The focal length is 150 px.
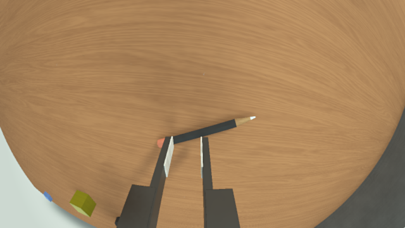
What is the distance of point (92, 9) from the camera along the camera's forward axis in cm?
8.5

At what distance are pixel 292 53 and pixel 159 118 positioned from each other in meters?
0.139

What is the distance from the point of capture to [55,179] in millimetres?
223

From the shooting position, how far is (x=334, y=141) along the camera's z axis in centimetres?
15.2

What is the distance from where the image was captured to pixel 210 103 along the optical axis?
0.129 metres

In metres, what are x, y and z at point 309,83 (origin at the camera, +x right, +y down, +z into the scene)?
(0.108, -0.031, 0.117)

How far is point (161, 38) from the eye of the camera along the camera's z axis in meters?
0.104

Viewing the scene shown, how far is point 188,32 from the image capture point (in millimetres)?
102

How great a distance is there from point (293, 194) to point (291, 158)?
115 mm

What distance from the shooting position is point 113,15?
0.091 metres

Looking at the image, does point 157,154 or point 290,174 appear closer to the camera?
point 157,154

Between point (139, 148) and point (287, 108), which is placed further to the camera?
point (139, 148)

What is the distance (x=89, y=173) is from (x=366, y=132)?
51.2cm

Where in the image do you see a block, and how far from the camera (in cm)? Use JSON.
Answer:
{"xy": [83, 203], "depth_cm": 19.9}

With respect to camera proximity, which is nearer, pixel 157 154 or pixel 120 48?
pixel 120 48

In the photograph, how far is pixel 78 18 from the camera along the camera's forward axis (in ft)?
0.284

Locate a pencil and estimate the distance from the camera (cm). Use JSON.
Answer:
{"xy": [207, 130], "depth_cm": 13.2}

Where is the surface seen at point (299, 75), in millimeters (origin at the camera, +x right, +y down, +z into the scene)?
(93, -37, 115)

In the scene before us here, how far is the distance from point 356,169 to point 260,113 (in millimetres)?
365
